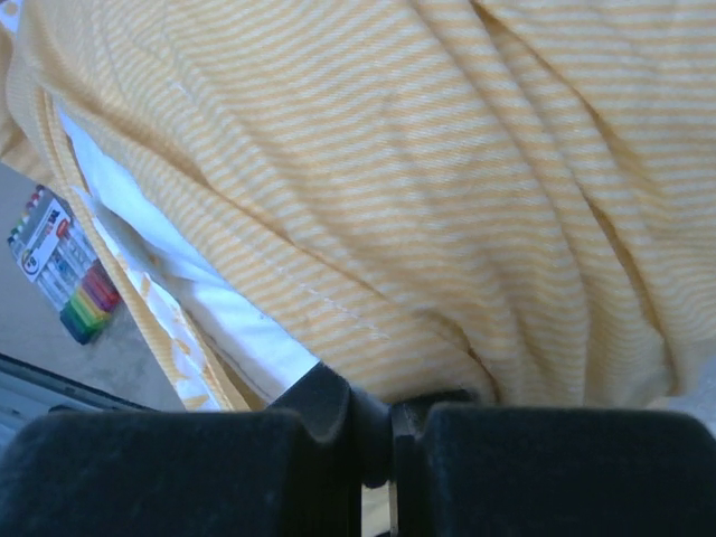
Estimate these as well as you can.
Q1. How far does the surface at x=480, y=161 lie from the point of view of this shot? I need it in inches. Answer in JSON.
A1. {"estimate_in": 4.0}

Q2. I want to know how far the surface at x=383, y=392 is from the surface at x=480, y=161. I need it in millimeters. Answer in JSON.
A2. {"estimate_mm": 51}

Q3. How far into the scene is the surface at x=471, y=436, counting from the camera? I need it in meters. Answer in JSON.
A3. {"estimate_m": 0.033}

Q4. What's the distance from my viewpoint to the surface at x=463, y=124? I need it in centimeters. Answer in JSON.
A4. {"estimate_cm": 10.0}

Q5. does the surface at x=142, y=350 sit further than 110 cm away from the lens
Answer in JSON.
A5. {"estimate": false}

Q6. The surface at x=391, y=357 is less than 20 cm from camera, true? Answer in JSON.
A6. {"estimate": true}

